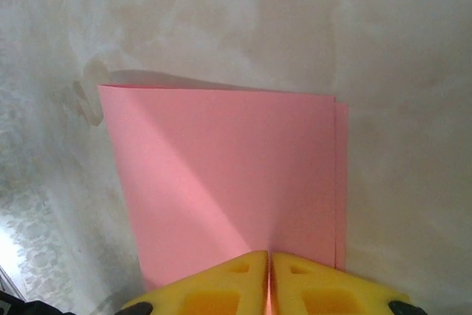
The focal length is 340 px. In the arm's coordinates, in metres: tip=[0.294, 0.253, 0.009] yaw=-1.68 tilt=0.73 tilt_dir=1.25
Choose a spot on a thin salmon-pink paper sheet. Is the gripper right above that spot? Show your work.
Thin salmon-pink paper sheet: pixel (231, 173)
Spot straight below the gripper: (275, 267)
Offset right in the picture ≈ -0.014 m
Offset up in the picture ≈ 0.026 m
Picture right, in the arm's axes = (cos(yaw), sin(yaw)) = (cos(-1.68), sin(-1.68)) = (-0.109, -0.994)
Picture up, in the arm's axes = (-sin(yaw), cos(yaw)) = (0.994, -0.109)
Move = offset right × picture right + offset up × picture up = -0.014 × (-0.109, -0.994) + 0.026 × (0.994, -0.109) = (0.027, 0.011) m
Goal = tip + move = (0.294, 0.253) + (0.027, 0.011) = (0.321, 0.264) m
Distance to move = √(0.027² + 0.011²) = 0.029 m
Lined up (within 0.02 m)? 0.029 ≥ 0.02, so no
